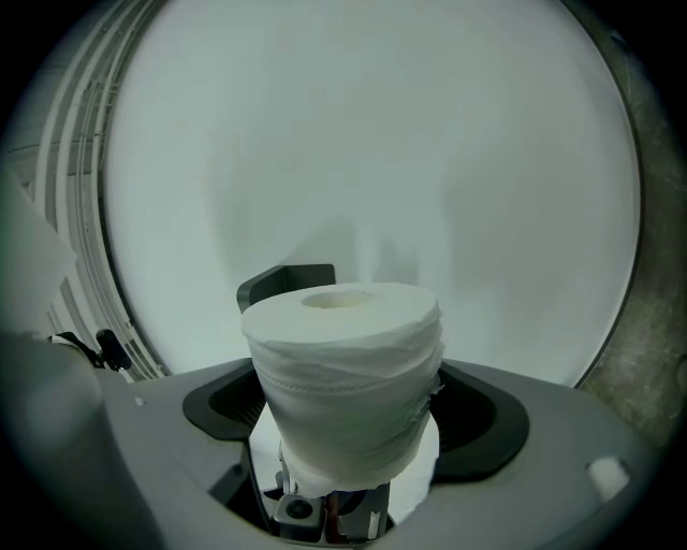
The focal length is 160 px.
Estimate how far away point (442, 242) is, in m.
0.184
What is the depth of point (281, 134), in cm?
15.3
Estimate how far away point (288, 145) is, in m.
0.159
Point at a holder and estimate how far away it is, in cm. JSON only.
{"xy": [282, 283], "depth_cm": 21.9}
